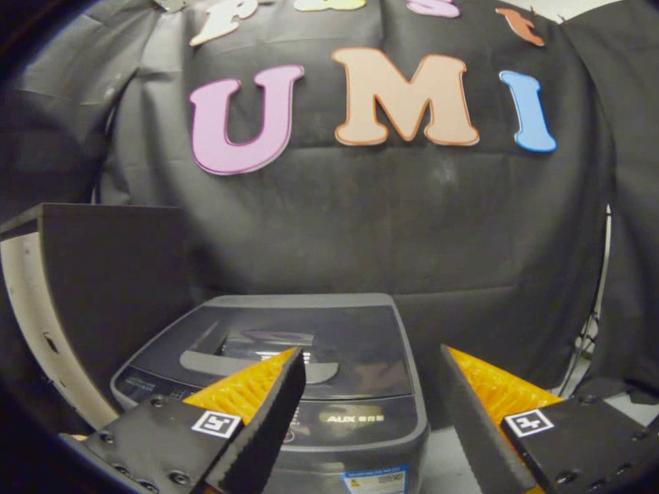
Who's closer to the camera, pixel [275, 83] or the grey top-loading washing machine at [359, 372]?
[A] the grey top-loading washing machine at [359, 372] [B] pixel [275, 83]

A

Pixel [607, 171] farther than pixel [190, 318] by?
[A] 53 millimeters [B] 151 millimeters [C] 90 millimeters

C

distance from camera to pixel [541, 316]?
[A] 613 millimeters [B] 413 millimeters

A

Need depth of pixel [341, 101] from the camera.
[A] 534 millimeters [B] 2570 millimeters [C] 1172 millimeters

A

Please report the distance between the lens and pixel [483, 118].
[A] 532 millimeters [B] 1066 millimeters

A

